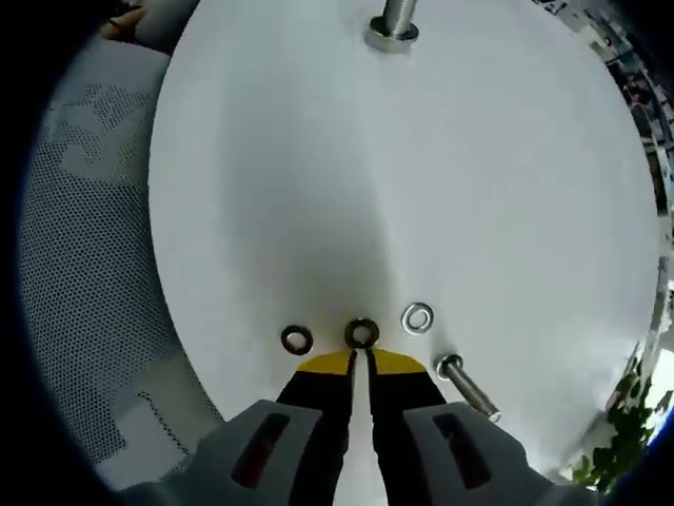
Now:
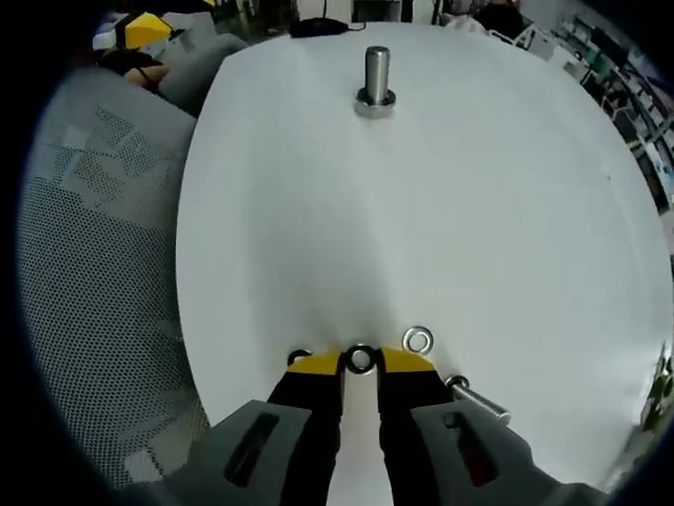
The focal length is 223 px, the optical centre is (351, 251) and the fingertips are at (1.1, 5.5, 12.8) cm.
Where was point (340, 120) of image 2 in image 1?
[348, 53]
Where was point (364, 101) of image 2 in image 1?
[379, 31]
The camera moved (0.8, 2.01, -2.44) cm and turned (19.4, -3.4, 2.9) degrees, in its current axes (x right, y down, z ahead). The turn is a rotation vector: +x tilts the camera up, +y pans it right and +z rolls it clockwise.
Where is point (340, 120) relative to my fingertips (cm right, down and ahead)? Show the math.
Same point in image 1: (348, 53)
Lens distortion: too large to triangulate
Estimated depth ~ 17.8 cm
Right of the camera ~ -1.0 cm
Down from the camera ~ -11.9 cm
From the fingertips = (right, down, depth) - fingertips = (-1.0, -11.9, 17.8) - (1.1, 5.5, 12.8) = (-2.1, -17.4, 5.0) cm
Is that point where the fingertips would close? no
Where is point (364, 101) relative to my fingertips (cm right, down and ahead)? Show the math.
Same point in image 1: (379, 31)
Lens distortion: too large to triangulate
Estimated depth ~ 16.3 cm
Right of the camera ~ 1.1 cm
Down from the camera ~ -13.1 cm
From the fingertips = (right, down, depth) - fingertips = (1.1, -13.1, 16.3) - (1.1, 5.5, 12.8) = (0.0, -18.6, 3.5) cm
Is that point where the fingertips would close? no
